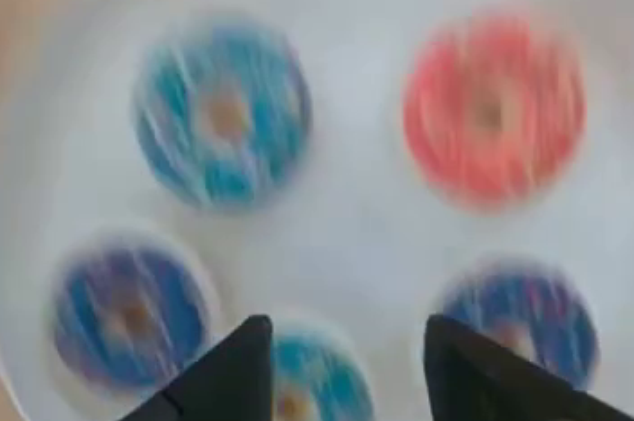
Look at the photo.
Q: Along the approach vector, what's the offset from the TCP to the tiny blue donut at (220, 92) in inches? Answer in a sentence.
A: The remaining forward travel before the fingers are even with the tiny blue donut at (220, 92) is 2.2 inches.
Q: Tell me the sideways distance I'd have to cover to line up with the tiny blue donut at (220, 92). (Unit: inches) Answer in a sentence.
A: The left/right gap between the gripper fingers and the tiny blue donut at (220, 92) measures 1.2 inches left.
Q: How much distance separates the camera from the tiny red donut at (492, 101) in inches? Answer in a sentence.
A: The distance from the camera to the tiny red donut at (492, 101) is 5.8 inches.
Q: What's the lateral misalignment of the tiny red donut at (492, 101) relative to the jaws in inches? Answer in a sentence.
A: To line the gripper up with the tiny red donut at (492, 101), it needs to move 1.5 inches right.
Q: To point directly at the tiny red donut at (492, 101), which way does the arm need to shift in the wrist camera view, upward or downward? Answer in a sentence.
A: To face the tiny red donut at (492, 101) head-on, the arm should shift in its camera frame up.
